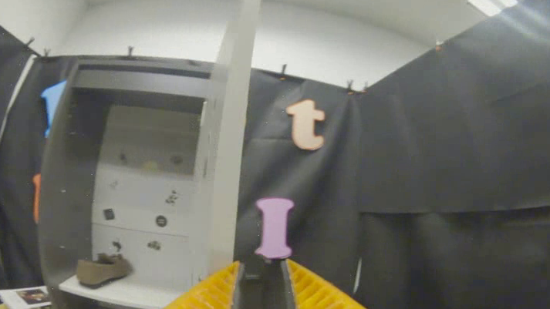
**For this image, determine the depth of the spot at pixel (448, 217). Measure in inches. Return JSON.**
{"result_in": 24.6}

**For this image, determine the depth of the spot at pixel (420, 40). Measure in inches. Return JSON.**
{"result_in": 68.5}

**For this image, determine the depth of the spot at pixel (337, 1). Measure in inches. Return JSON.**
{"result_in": 61.1}

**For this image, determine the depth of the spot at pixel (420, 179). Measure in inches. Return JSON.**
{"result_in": 30.1}

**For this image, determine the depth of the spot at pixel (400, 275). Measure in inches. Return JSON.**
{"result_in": 28.9}

